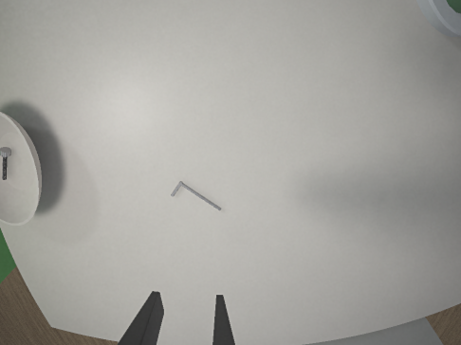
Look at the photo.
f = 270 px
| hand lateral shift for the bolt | 22.2 cm left. |
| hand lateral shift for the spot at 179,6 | 2.5 cm left. |
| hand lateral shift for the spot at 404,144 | 18.7 cm right. |
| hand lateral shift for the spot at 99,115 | 10.2 cm left. |
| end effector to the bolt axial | 12.6 cm. |
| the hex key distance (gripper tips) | 14.1 cm. |
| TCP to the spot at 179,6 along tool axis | 14.1 cm. |
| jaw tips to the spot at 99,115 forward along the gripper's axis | 14.1 cm. |
